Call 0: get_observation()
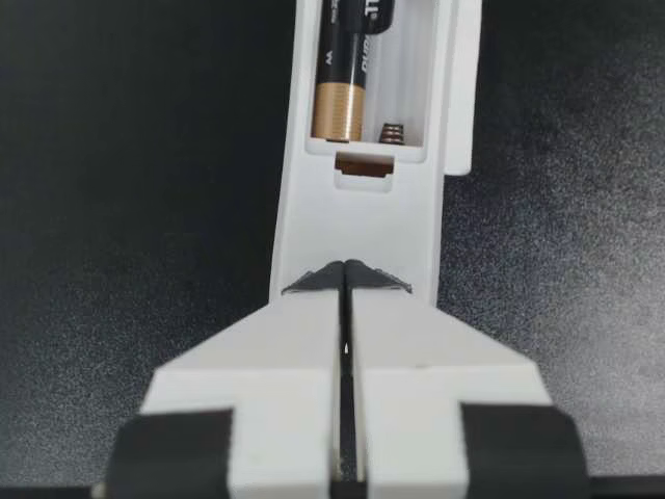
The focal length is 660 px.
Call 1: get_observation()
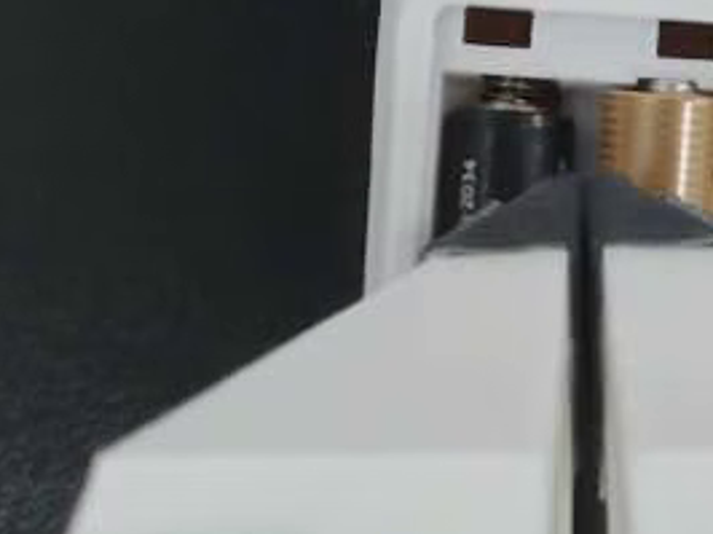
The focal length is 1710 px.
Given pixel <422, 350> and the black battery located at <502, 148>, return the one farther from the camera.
the black battery located at <502, 148>
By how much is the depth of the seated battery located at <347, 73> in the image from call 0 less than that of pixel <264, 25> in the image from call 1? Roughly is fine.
27 mm
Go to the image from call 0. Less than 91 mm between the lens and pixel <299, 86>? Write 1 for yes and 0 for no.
0
